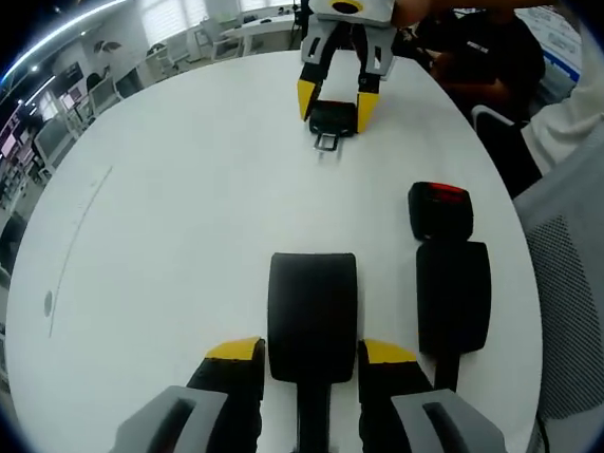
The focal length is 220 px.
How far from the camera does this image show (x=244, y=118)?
271 millimetres

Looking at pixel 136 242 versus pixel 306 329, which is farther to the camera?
pixel 136 242

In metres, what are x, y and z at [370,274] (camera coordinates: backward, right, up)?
(-0.150, 0.048, -0.033)

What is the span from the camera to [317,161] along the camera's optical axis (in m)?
0.213

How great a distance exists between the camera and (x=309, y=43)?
0.189 meters

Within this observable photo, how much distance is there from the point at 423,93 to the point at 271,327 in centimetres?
41.4

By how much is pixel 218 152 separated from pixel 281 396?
0.802 feet

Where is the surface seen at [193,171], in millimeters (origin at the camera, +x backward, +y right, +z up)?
(-224, -121, 62)

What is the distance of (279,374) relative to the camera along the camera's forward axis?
9.3 cm

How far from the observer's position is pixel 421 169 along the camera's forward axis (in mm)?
199

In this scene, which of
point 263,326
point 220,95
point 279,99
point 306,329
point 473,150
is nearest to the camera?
point 306,329

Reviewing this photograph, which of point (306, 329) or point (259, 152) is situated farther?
point (259, 152)

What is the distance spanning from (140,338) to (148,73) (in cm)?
362.1

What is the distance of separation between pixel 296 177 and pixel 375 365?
0.167 meters

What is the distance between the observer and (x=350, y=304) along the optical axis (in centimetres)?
10.8

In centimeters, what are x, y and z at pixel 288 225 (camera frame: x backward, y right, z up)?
(-17.6, -1.0, 0.1)

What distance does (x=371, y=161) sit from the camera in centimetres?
20.8

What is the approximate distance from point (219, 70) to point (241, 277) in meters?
0.550

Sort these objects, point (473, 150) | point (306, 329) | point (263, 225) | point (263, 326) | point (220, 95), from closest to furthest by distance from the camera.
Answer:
point (306, 329) < point (263, 326) < point (263, 225) < point (473, 150) < point (220, 95)

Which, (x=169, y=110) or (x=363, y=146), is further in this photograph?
(x=169, y=110)

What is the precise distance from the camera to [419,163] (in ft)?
0.670

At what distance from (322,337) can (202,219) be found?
0.146 meters

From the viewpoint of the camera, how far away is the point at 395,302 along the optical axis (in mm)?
137
